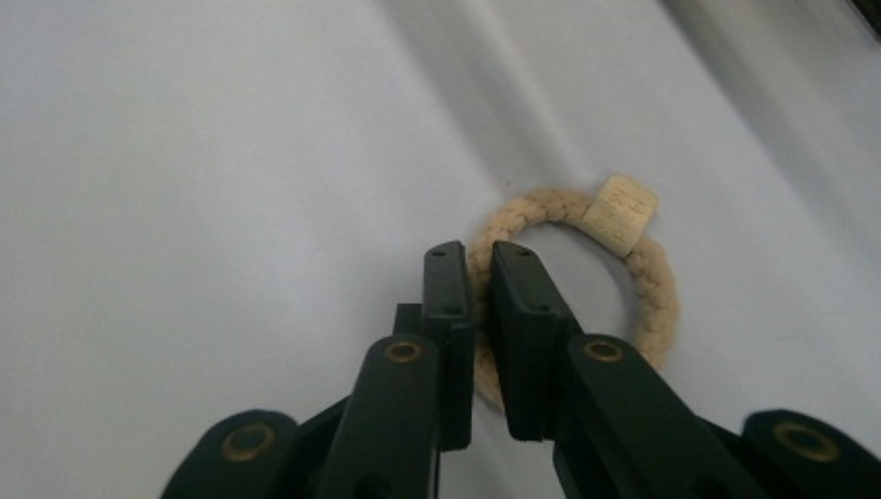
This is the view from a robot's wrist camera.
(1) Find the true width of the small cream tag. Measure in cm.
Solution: 1.3 centimeters
